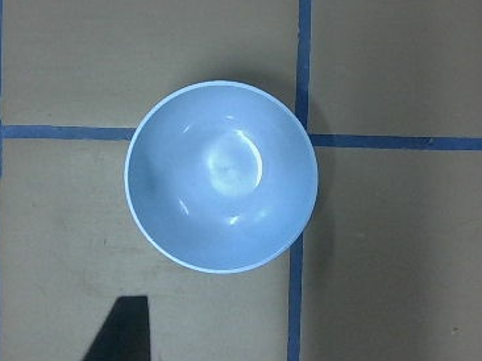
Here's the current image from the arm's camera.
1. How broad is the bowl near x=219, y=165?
roughly 13.8cm
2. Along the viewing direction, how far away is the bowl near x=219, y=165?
roughly 48.5cm
